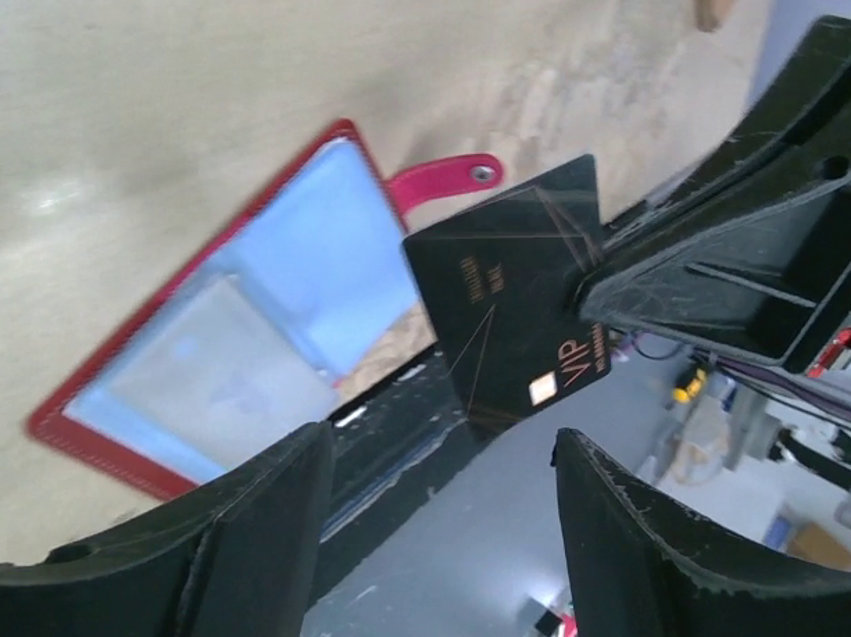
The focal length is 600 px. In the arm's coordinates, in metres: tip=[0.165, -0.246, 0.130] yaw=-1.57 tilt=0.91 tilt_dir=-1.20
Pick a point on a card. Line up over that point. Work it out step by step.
Card: pixel (500, 260)
Going straight down, the gripper lands at: (196, 292)
Gap right in the picture ~ 0.032 m
Gap up in the picture ~ 0.034 m
Picture right, in the arm's axes = (cos(yaw), sin(yaw)) = (cos(-1.57), sin(-1.57)) = (0.001, -1.000)
Picture up, in the arm's axes = (-sin(yaw), cos(yaw)) = (1.000, 0.001)
Move = gap right * picture right + gap up * picture up = 0.032 * (0.001, -1.000) + 0.034 * (1.000, 0.001) = (0.034, -0.032) m
Target = tip + move = (0.165, -0.246) + (0.034, -0.032) = (0.199, -0.278) m
Length of the move = sqrt(0.034**2 + (-0.032)**2) = 0.047 m
Lined up to begin with (within 0.02 m)? 0.047 >= 0.02, so no
